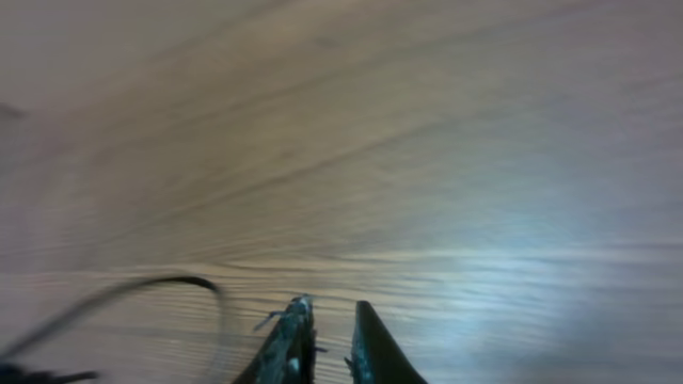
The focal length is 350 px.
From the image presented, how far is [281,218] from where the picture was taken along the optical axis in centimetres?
36.5

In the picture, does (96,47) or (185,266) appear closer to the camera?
(185,266)

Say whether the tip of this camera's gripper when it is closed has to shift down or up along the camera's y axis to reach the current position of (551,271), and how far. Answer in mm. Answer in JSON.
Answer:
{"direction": "down", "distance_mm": 22}

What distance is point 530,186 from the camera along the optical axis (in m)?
0.263

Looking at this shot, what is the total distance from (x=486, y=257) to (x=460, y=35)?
0.703ft

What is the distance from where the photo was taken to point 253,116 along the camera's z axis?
1.433 ft

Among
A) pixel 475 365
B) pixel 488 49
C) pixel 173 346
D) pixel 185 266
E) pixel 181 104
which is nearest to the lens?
pixel 475 365

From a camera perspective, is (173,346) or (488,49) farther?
(173,346)

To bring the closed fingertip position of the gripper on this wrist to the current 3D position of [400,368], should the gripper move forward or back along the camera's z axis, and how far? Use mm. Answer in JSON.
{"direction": "back", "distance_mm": 35}

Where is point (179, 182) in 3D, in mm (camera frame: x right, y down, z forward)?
(-213, -10, 463)

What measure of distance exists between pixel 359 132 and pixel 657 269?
0.251 meters

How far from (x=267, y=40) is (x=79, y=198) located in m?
0.416

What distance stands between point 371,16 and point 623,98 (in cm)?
26.1

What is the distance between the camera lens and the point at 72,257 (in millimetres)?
531

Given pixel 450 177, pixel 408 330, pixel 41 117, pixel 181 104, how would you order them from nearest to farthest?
1. pixel 408 330
2. pixel 450 177
3. pixel 181 104
4. pixel 41 117

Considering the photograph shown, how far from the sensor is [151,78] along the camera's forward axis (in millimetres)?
593

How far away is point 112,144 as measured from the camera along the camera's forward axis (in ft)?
1.909

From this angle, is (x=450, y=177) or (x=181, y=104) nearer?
(x=450, y=177)

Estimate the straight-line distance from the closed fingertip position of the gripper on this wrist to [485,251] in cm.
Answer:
20.3

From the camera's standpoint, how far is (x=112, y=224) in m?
0.507

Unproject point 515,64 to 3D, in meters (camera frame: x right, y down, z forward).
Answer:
(0.154, -0.110, 0.300)

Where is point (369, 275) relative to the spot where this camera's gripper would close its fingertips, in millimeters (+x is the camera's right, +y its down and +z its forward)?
(27, 39, 205)

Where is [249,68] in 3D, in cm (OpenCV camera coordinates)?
(-12.3, -16.6, 47.3)

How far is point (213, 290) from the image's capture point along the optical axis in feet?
1.233

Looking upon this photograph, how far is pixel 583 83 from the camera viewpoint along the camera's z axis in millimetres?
269

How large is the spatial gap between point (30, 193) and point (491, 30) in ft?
2.758

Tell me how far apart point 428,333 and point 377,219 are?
0.337ft
